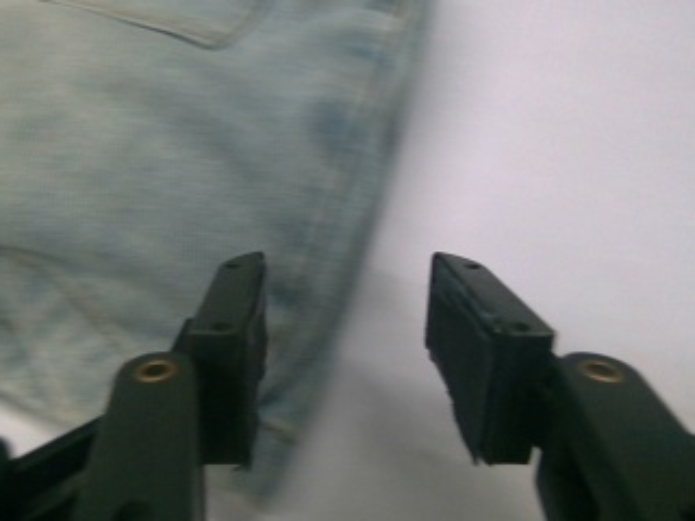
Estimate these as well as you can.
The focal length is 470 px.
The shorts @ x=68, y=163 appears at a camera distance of 15.0 cm.
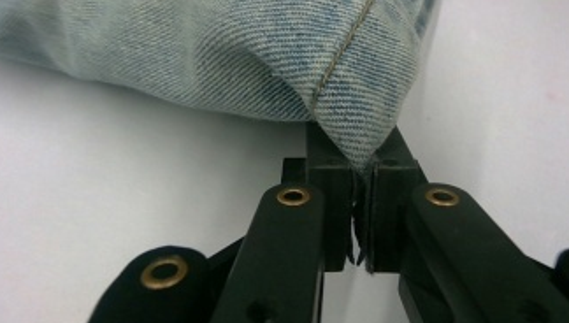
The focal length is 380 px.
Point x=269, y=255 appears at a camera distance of 6.2 cm.
